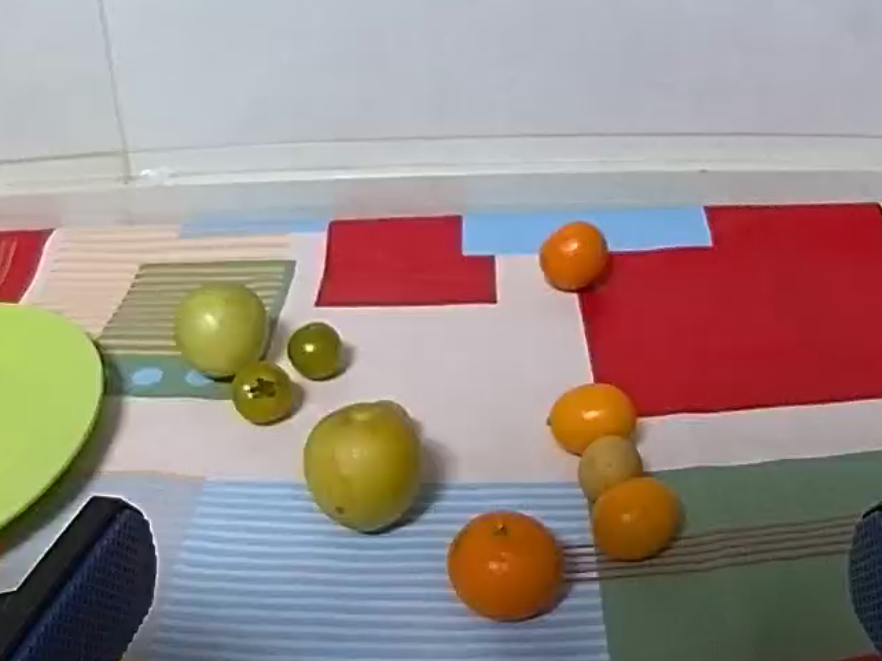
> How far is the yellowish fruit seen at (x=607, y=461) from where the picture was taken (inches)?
That's 13.4 inches.
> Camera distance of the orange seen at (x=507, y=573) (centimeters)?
Approximately 28.2 centimeters.
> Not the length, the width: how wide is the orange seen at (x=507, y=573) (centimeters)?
About 4.1 centimeters across.
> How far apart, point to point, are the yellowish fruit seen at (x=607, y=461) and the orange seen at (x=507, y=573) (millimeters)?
Best guess: 76 millimeters.
